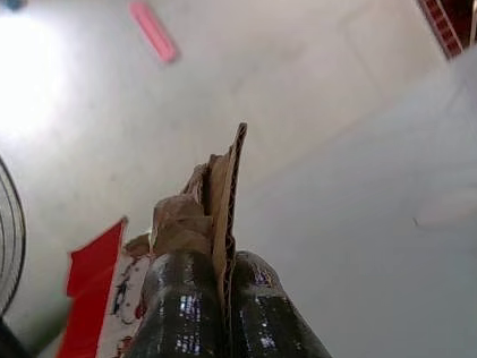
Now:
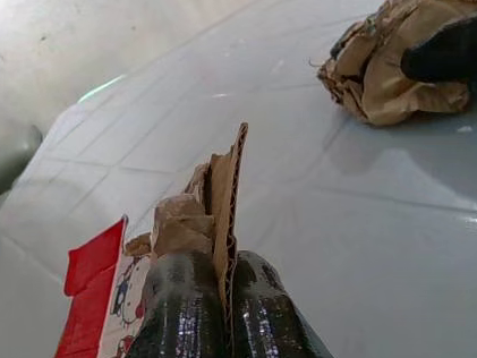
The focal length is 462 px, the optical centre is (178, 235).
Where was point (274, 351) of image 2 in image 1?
on the gripper
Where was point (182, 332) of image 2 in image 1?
moved
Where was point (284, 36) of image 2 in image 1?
[373, 188]
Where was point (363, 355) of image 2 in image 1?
out of view
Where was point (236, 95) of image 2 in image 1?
[330, 261]
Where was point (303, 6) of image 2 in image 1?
[385, 152]
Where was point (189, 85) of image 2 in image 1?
[270, 241]
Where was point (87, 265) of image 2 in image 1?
on the gripper
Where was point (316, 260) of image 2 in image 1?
out of view
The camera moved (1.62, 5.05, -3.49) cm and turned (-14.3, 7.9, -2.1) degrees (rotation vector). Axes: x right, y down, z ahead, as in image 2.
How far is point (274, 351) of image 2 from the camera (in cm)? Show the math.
Match in image 1: it moves with the camera, so can't triangulate
Depth ≈ 6.4 cm
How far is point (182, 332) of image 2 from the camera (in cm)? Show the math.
Match in image 1: it moved, so can't triangulate
Depth ≈ 6.5 cm
